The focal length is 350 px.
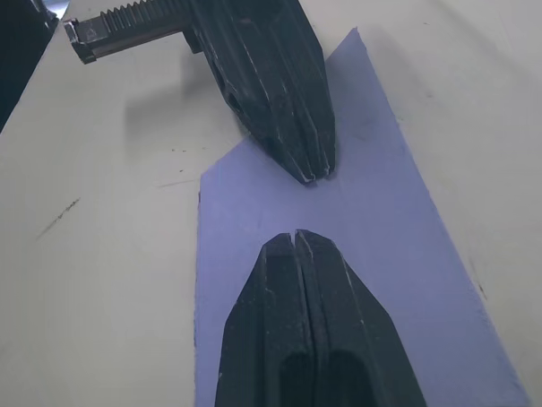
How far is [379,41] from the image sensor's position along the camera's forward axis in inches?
6.17

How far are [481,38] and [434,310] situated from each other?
13.1 centimetres

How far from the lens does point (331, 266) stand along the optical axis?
0.07 m

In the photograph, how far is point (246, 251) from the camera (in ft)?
0.34

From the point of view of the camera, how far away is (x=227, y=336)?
6.4cm

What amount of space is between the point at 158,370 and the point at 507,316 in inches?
3.44

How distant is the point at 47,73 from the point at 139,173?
0.09m

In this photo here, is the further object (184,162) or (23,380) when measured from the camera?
(184,162)

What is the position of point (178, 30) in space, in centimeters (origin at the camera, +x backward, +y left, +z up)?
(-12.7, 3.4, 6.3)

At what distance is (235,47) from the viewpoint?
0.369ft

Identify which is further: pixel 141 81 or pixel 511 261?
pixel 141 81

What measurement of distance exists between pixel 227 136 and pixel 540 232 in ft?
0.34

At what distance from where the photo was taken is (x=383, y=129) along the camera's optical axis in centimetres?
12.2

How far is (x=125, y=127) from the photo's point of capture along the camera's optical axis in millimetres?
141

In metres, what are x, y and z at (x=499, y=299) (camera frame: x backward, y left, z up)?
(-0.088, -0.058, -0.024)

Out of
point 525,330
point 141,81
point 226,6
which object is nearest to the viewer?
point 525,330

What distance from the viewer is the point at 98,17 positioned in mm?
120

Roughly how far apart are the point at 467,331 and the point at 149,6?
139mm

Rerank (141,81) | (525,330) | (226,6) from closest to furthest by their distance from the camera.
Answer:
(525,330) → (226,6) → (141,81)

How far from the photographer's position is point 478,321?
0.08 m

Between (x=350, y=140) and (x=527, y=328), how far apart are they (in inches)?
2.82

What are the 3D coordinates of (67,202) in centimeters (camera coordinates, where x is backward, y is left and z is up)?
(-12.1, 7.2, 0.0)

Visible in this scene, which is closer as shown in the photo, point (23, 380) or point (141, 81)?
point (23, 380)
